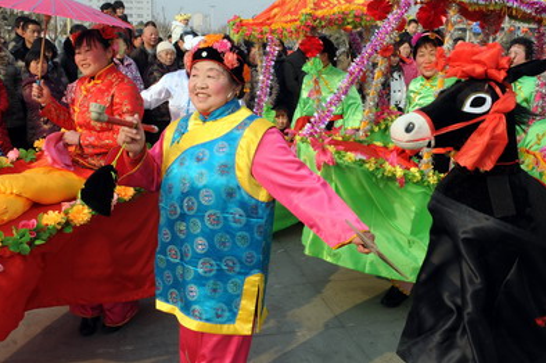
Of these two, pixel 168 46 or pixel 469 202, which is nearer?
pixel 469 202

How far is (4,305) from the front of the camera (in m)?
2.54

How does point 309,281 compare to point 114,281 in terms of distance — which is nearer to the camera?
point 114,281

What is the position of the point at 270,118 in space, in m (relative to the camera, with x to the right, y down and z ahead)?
(-0.03, -0.82, 6.83)

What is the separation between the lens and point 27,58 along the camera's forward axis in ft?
18.1

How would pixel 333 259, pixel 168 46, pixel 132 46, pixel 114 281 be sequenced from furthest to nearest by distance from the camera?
pixel 132 46, pixel 168 46, pixel 333 259, pixel 114 281

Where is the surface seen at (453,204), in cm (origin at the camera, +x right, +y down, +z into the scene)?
(77, 10, 225)

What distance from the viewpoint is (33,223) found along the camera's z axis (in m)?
2.66

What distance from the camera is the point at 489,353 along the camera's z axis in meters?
2.26

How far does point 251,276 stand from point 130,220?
1323 millimetres

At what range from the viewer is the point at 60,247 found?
2.87 metres

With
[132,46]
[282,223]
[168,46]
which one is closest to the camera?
[282,223]

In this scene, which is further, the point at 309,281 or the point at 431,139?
the point at 309,281

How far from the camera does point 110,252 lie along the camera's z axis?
3.25 m

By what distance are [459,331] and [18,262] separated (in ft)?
6.73

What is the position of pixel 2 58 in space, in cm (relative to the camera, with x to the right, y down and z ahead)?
(-290, -131, 564)

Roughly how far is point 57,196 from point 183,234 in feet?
3.48

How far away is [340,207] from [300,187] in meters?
0.17

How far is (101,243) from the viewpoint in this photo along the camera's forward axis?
126 inches

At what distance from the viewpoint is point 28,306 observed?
9.71ft

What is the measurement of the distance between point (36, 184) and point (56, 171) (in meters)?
0.23

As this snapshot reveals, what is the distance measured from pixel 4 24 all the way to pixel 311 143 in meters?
13.4

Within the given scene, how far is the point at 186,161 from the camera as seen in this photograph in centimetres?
226
